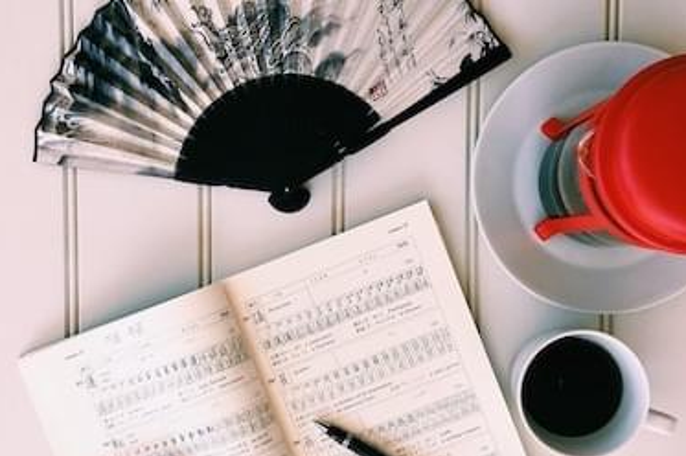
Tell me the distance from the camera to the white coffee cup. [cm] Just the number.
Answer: 99.3
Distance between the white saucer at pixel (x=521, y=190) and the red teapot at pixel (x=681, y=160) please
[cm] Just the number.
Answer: 16.6
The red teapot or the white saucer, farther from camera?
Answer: white saucer
